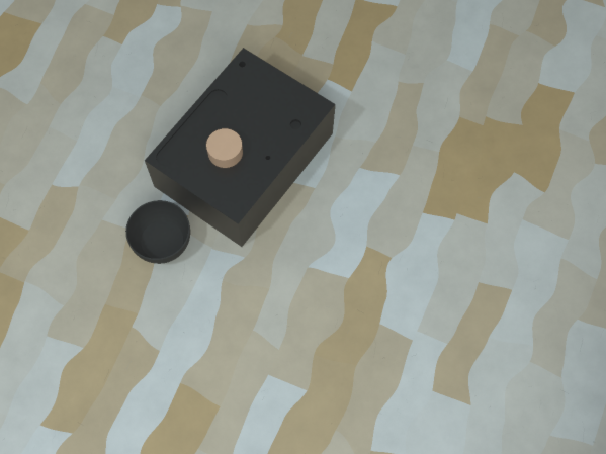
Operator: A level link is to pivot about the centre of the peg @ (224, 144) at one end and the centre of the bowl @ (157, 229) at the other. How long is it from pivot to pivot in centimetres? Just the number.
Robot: 12.8
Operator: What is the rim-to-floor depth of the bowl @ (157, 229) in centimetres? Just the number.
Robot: 3.6
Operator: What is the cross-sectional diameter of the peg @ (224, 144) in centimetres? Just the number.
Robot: 4.5
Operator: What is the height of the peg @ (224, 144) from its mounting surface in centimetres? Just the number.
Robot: 2.1
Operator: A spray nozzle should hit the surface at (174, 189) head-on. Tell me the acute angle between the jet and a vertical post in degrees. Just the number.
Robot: 90
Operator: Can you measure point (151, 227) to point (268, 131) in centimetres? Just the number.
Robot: 20.3
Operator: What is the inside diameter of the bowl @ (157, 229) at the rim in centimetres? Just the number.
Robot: 8.0
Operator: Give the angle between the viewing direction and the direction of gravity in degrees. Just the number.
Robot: 23
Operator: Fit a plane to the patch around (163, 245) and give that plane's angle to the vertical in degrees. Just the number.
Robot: 90
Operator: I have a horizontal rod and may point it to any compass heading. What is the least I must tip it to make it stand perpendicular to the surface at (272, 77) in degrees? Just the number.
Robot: 90
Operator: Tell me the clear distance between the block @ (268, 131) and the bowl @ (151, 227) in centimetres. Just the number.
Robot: 1.4
